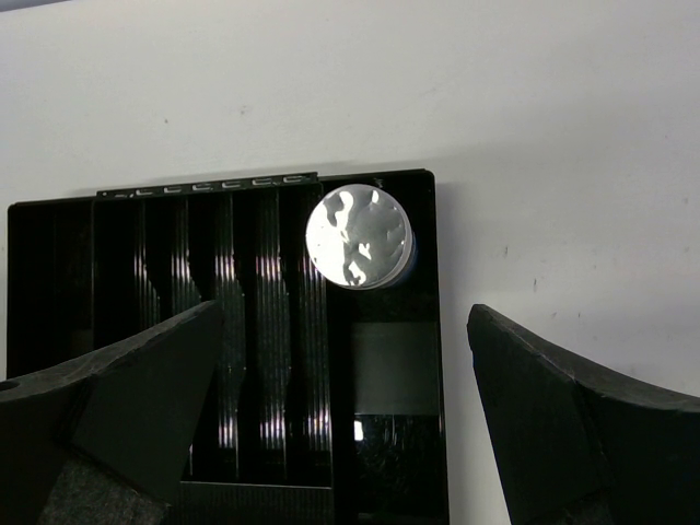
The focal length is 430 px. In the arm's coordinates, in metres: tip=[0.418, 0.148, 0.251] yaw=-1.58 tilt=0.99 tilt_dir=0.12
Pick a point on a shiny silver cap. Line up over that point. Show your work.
Shiny silver cap: at (361, 246)
Where the gripper would land: (405, 307)
Error right in the picture: about -0.009 m
Error up in the picture: about 0.035 m
Picture right, in the arm's axes = (cos(yaw), sin(yaw)) = (cos(-1.58), sin(-1.58)) = (-0.009, -1.000)
Picture up, in the arm's axes = (-sin(yaw), cos(yaw)) = (1.000, -0.009)
Move = error right * picture right + error up * picture up = -0.009 * (-0.009, -1.000) + 0.035 * (1.000, -0.009) = (0.035, 0.009) m
New position = tip + move = (0.418, 0.148) + (0.035, 0.009) = (0.453, 0.157) m
Distance to move = sqrt(0.035^2 + 0.009^2) = 0.036 m
Lined up before moving (within 0.02 m)? 0.036 >= 0.02, so no
